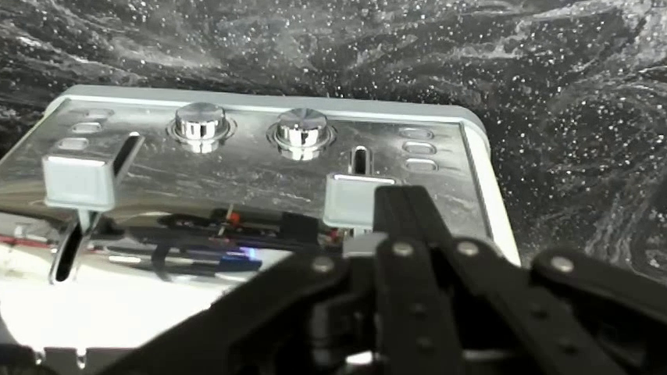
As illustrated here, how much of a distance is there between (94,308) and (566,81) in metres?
0.293

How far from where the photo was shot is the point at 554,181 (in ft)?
1.292

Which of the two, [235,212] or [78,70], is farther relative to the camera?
[78,70]

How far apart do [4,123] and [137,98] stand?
0.115 m

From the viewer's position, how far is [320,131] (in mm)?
309

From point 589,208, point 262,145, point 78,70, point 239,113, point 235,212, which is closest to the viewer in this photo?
point 235,212

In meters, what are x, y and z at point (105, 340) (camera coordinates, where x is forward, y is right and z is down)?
(0.237, -0.096, 0.064)

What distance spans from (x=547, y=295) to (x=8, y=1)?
35.7 centimetres

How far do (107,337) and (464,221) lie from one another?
16.6cm

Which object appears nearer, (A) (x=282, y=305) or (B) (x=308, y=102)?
(A) (x=282, y=305)

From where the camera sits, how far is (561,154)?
383 millimetres

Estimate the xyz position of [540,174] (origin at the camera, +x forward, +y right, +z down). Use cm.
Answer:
(39.2, 13.7, -0.9)

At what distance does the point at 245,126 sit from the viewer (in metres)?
0.321

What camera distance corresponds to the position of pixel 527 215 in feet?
1.342

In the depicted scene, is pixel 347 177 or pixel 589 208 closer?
pixel 347 177

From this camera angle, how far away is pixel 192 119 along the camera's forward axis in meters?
0.305

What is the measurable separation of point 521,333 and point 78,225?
0.209 m

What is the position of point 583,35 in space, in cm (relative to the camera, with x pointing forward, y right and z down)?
(34.0, 14.4, -8.9)

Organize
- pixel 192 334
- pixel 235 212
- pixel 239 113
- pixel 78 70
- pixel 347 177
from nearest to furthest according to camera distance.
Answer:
pixel 192 334
pixel 347 177
pixel 235 212
pixel 239 113
pixel 78 70

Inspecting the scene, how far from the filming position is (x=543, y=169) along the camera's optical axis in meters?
0.390

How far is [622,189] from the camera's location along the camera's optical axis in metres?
0.395

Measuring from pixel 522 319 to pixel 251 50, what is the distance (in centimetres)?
28.4

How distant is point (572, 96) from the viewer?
361mm
